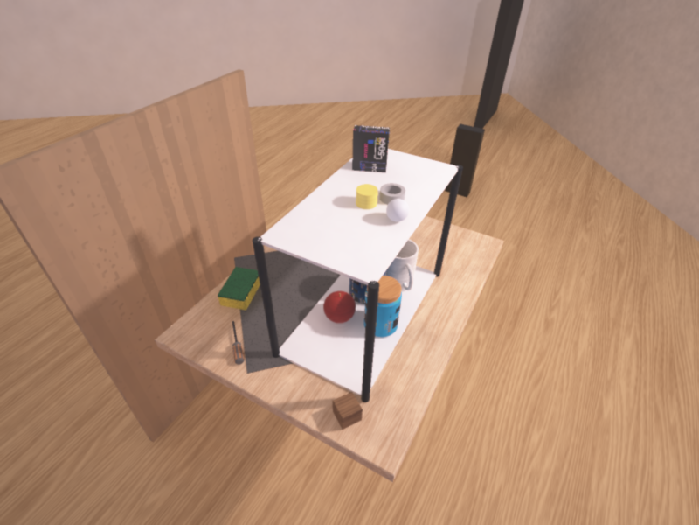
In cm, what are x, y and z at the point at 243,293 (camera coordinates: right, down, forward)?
(-24.9, 7.3, 98.6)

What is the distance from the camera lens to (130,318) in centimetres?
127.8

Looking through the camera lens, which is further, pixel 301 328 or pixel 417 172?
pixel 301 328

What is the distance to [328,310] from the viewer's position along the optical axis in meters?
0.924

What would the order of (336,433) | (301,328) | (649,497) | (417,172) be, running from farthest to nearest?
(649,497)
(301,328)
(417,172)
(336,433)

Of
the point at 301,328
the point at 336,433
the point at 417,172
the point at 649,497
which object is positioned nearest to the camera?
the point at 336,433

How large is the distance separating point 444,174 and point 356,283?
31.0cm

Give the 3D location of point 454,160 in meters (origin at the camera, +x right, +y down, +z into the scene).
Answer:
(0.694, -0.671, 2.770)

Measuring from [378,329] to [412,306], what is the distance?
0.135 m

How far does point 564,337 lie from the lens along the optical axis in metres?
1.981

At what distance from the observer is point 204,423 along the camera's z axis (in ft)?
5.358

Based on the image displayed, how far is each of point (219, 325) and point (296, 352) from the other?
200 millimetres

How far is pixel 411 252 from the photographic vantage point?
103.3cm

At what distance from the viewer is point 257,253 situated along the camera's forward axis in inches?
27.68

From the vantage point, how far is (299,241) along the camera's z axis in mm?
692

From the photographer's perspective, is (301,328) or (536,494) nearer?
(301,328)

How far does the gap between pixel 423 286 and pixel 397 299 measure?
20.8cm

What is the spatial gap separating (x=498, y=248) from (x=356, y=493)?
96.5 cm

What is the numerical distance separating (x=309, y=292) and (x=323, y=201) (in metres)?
0.324

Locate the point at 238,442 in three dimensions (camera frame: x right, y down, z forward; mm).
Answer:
(-419, 675, 1581)

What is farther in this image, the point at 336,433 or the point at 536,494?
the point at 536,494

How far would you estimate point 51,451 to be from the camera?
5.072 ft

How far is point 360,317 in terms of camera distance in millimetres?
976
